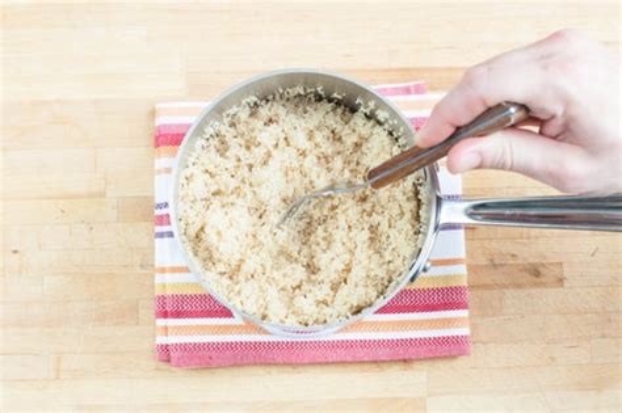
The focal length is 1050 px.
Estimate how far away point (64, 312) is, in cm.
83.9
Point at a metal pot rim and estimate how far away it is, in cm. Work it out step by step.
Position in the image: (379, 302)
Opposite edges: (177, 150), (421, 270)
Apparent size = √((421 − 177)² + (270 − 150)²) = 272 px
Actual size ≈ 19.5 cm
Depth = focal length × actual size ÷ apparent size = 1050 × 19.5 ÷ 272 = 75.3 cm
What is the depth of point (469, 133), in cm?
67.1
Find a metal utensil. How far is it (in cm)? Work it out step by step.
Position in the image: (419, 155)
Opposite edges: (277, 223), (526, 108)
Apparent size = √((526 − 277)² + (223 − 108)²) = 274 px
Actual size ≈ 18.0 cm
Depth = focal length × actual size ÷ apparent size = 1050 × 18.0 ÷ 274 = 69.0 cm
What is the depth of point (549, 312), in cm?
84.6
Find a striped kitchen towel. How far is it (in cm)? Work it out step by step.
Position in the image: (360, 341)
Opposite edges: (155, 265), (465, 302)
Apparent size = √((465 − 155)² + (302 − 265)²) = 312 px
Actual size ≈ 24.4 cm
Depth = focal length × actual size ÷ apparent size = 1050 × 24.4 ÷ 312 = 82.1 cm
